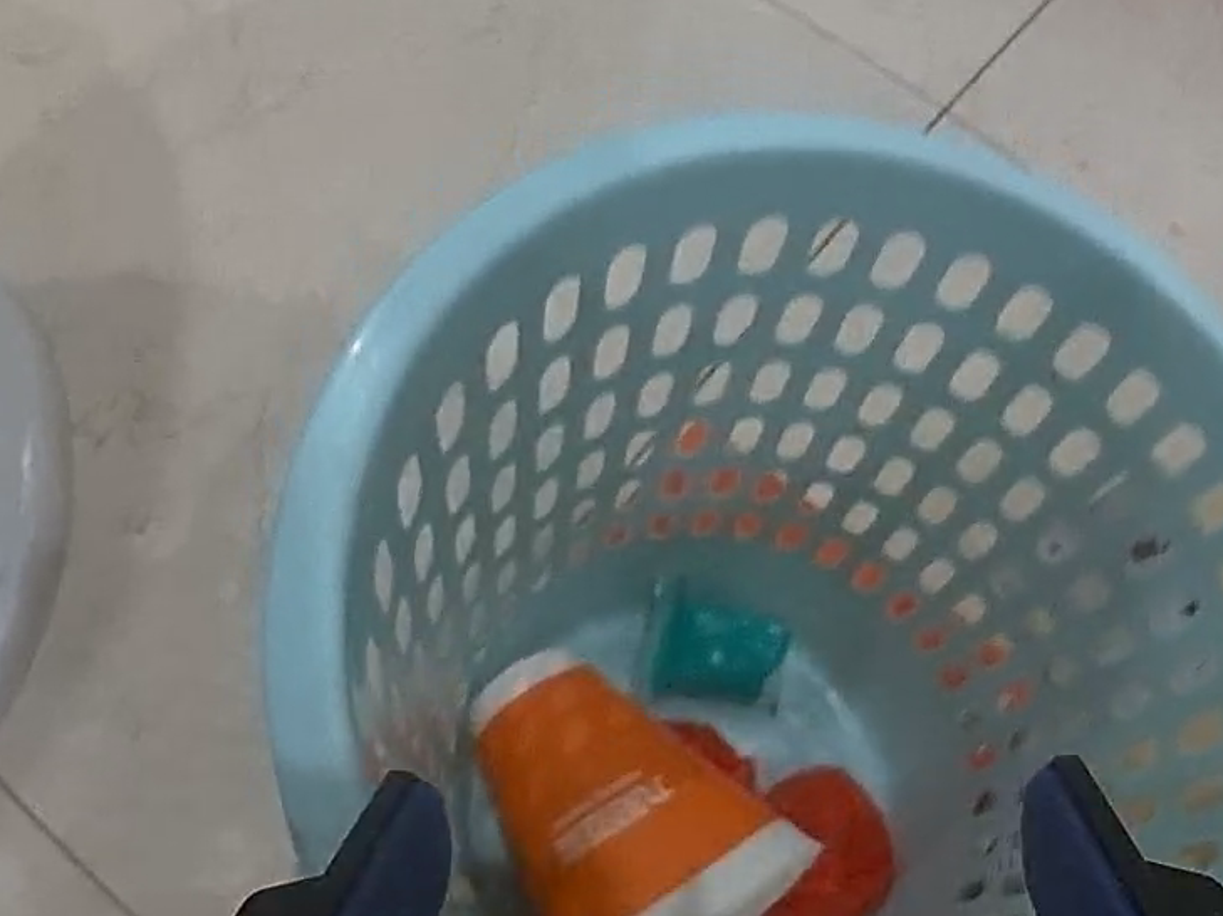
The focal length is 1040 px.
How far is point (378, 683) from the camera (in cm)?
20.8
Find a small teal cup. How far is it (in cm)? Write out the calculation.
Pixel: (715, 648)
Opposite edges: (647, 638), (788, 653)
Size in the image = √((788 - 647)² + (653 - 638)²) = 142 px
Actual size ≈ 6.0 cm
Distance = focal length · actual size / size in the image = 1040 · 6.0 / 142 = 43.9 cm
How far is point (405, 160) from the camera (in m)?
0.625
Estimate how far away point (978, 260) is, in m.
0.284
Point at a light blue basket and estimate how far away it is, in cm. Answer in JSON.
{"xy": [1176, 489], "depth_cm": 29.1}
